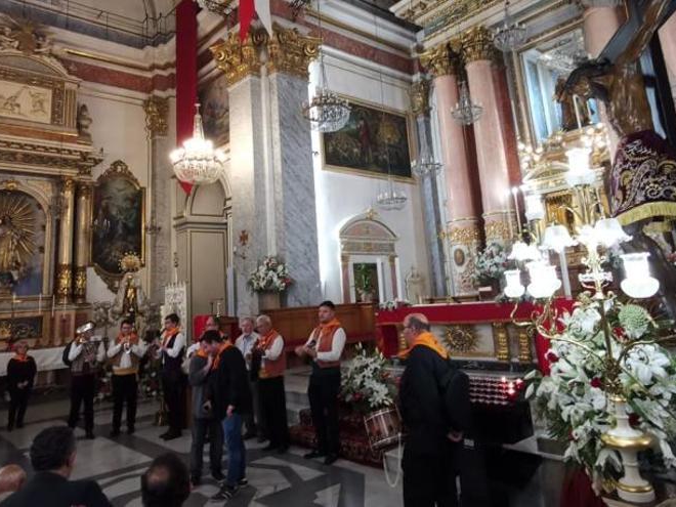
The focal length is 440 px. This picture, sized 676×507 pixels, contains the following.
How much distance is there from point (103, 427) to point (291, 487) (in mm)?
4188

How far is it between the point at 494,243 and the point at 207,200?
8106 millimetres

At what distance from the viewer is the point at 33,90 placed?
36.0ft

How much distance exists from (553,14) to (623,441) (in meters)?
11.8

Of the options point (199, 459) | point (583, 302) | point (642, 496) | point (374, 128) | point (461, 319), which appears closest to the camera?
point (642, 496)

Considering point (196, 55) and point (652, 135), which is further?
point (196, 55)

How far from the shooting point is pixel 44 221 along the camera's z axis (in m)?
11.1

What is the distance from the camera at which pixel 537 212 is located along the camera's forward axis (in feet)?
10.5

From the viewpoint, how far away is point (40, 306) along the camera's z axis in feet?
34.4

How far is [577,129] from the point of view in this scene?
404 inches

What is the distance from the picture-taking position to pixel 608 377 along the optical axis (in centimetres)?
200

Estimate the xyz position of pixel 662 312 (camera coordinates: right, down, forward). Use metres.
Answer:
(2.95, 0.54, 4.09)

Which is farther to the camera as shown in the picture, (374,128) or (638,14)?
(374,128)

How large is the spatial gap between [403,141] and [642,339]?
37.7ft

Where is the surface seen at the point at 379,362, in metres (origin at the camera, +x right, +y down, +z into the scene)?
(0.46, 1.20, 4.90)

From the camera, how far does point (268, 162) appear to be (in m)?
9.84

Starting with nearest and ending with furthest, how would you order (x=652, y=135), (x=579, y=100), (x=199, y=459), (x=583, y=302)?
(x=583, y=302) < (x=652, y=135) < (x=199, y=459) < (x=579, y=100)

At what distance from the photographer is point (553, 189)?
10.4 meters

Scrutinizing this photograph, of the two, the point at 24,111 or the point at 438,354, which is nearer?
the point at 438,354

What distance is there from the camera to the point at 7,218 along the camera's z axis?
417 inches

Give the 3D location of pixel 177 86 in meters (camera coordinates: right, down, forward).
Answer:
(-4.17, -4.33, 11.45)

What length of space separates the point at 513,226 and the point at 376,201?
348 cm

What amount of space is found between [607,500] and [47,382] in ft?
36.5
